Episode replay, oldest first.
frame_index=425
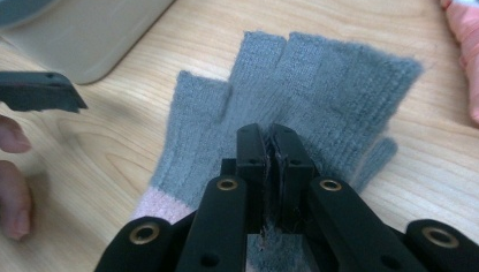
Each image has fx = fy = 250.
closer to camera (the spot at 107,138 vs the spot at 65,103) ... The spot at 65,103.
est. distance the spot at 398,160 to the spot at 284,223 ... 11.6 centimetres.
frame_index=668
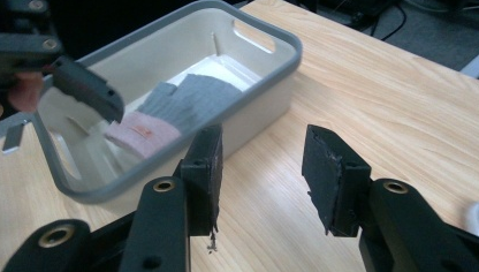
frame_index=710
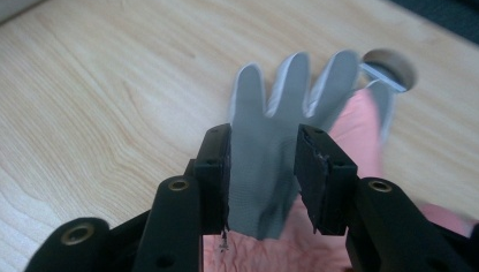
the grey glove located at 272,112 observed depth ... 16.9 centimetres.
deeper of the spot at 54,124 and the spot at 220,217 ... The spot at 54,124.
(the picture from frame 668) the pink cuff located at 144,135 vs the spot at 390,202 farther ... The pink cuff located at 144,135.
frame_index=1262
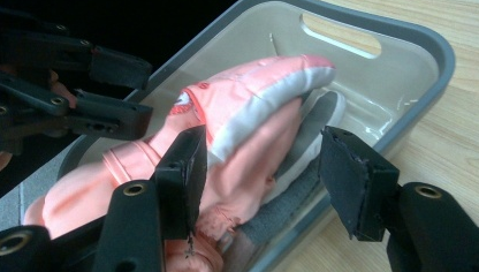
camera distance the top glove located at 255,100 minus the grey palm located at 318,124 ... -5.0 centimetres.
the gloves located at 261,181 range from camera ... 16.0 centimetres.
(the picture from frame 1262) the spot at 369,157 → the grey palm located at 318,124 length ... 12.1 centimetres.
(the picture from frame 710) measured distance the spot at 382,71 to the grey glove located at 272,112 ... 13.6 centimetres.
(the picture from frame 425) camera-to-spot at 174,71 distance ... 22.0 centimetres.
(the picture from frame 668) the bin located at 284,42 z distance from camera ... 28.8 centimetres.
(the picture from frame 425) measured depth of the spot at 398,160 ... 15.5 centimetres.
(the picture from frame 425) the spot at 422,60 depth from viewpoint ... 18.3 centimetres.
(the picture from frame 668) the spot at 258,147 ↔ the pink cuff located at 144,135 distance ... 12.9 centimetres.
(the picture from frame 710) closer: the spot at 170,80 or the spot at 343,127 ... The spot at 343,127.
